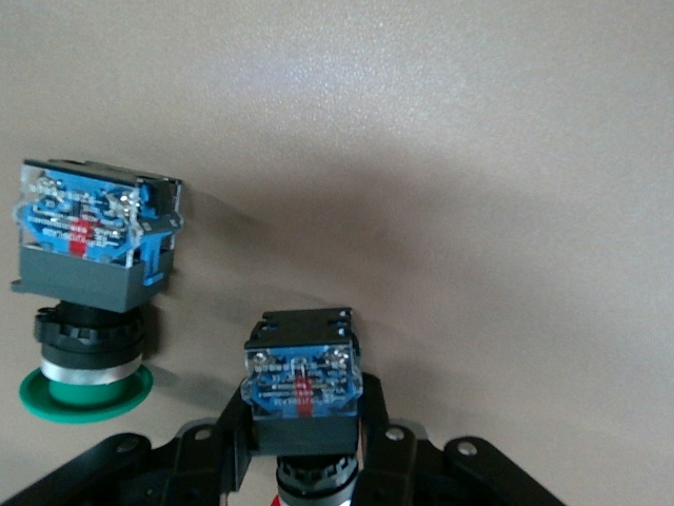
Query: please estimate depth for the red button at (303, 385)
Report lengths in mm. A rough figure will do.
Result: 124 mm
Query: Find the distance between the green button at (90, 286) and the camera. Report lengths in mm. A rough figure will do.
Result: 115 mm
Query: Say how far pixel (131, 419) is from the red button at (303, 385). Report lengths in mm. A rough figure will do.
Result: 86 mm
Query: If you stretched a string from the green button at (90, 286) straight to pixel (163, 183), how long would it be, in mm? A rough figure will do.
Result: 36 mm
